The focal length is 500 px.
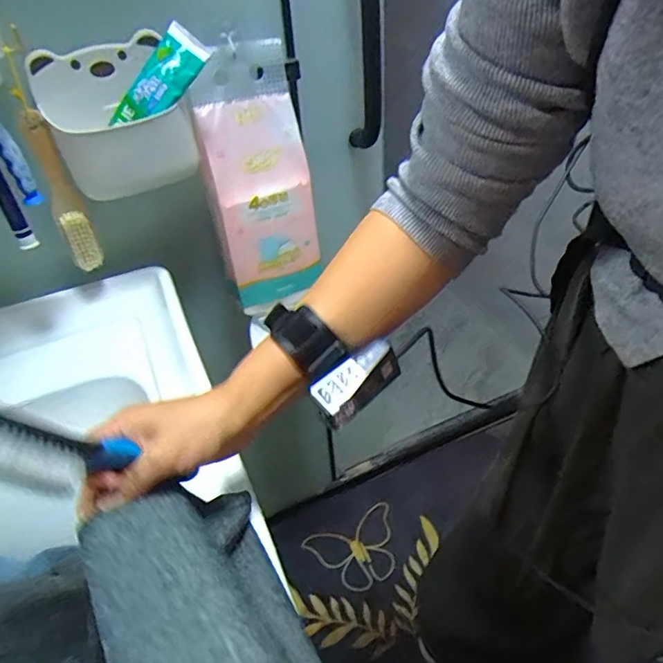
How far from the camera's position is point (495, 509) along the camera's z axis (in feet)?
2.383

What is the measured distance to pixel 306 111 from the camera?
690 millimetres

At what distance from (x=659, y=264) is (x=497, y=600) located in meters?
0.846

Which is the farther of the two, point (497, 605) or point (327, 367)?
point (497, 605)

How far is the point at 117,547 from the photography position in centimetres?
32.1

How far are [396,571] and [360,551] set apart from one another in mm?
94

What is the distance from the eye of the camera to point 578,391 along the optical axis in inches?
19.31

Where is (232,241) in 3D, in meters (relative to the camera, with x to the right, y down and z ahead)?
(-0.130, -0.119, 0.663)

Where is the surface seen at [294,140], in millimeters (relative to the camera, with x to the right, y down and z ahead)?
(-49, -251, 659)

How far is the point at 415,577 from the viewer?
1.123 meters

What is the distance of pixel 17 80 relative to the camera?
0.544 metres

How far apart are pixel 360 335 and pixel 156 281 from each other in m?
0.407

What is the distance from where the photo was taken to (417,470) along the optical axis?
4.325 ft

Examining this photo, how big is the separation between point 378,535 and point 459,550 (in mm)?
250

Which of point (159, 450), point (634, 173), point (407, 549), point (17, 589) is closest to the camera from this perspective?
point (634, 173)

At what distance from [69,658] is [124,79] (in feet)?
1.933

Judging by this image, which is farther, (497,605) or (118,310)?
(497,605)

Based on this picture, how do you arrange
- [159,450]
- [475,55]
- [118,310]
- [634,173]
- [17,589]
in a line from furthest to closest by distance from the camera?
[118,310] > [17,589] > [159,450] > [475,55] > [634,173]

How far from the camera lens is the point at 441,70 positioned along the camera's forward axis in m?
0.300

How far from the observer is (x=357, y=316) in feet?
1.215

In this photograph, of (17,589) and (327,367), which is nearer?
(327,367)

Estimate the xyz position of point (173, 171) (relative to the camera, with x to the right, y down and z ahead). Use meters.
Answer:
(-0.186, -0.189, 0.593)

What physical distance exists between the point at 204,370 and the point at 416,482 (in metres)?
0.728
